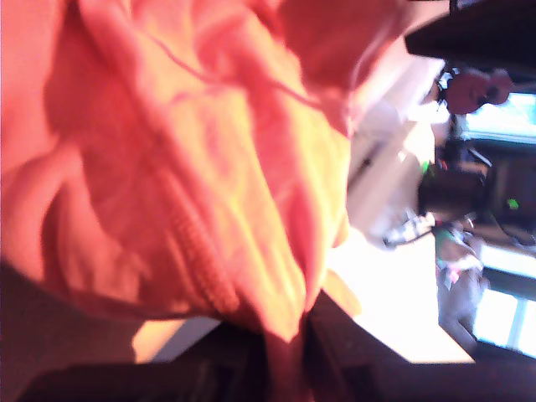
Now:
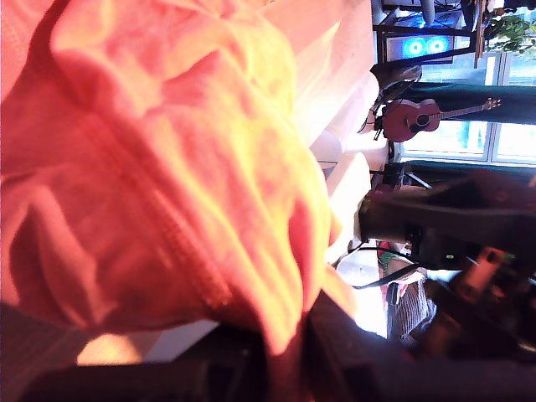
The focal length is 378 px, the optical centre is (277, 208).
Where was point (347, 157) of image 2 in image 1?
[408, 124]
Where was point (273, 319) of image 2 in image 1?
moved
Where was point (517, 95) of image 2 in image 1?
out of view
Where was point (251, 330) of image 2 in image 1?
on the gripper
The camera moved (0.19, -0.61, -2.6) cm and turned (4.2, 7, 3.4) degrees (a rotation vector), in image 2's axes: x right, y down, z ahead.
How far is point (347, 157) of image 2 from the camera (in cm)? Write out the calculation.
In image 1: (408, 124)
Lens distortion: small
Without the rotation = (408, 124) rotated by (-4.2, -7, -3.4) degrees = (353, 149)
Shift in y = 149 − 157 = -8 px, too small to triangulate
Depth by eye ≈ 48.7 cm
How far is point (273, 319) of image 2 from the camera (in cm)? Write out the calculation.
In image 1: it moved, so can't triangulate
Depth by eye ≈ 8.8 cm
